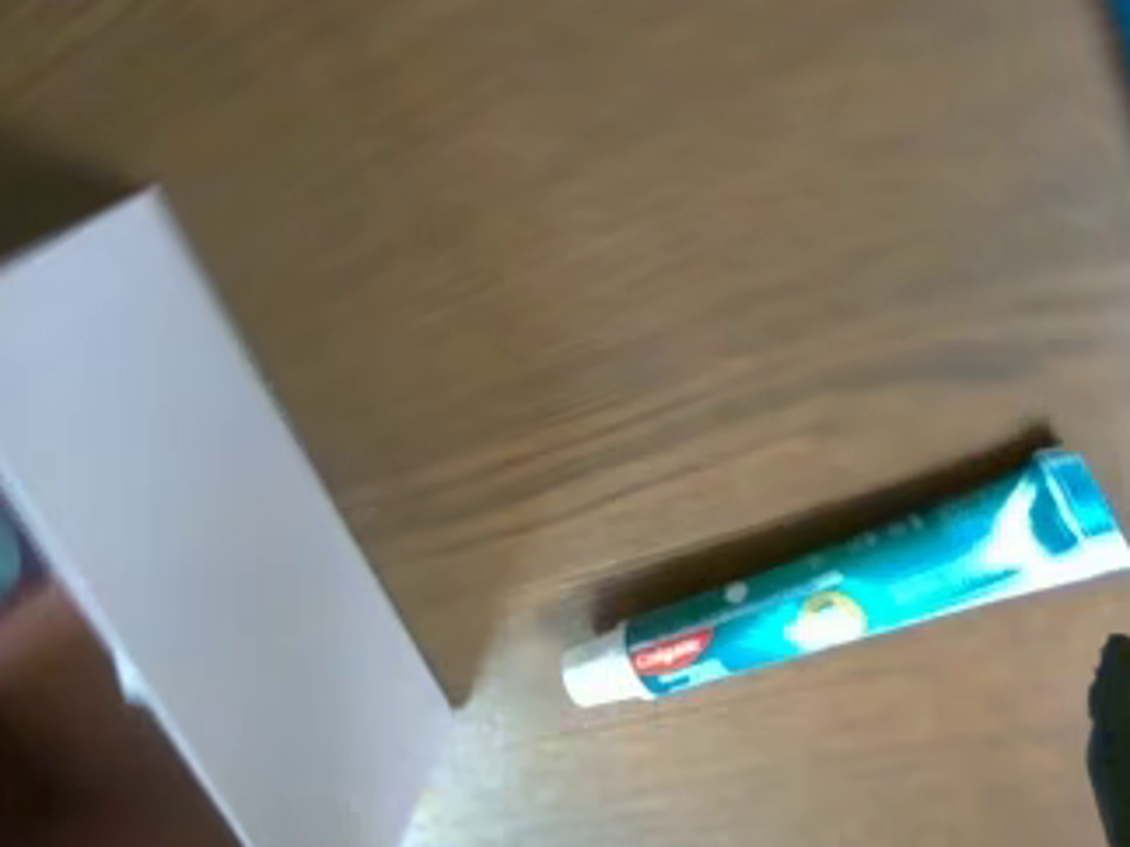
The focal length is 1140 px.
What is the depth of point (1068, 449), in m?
0.26
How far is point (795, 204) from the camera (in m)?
0.26
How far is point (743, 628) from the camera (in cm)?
28.9
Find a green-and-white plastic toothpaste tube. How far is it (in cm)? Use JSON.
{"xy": [1012, 540], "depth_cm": 26.4}
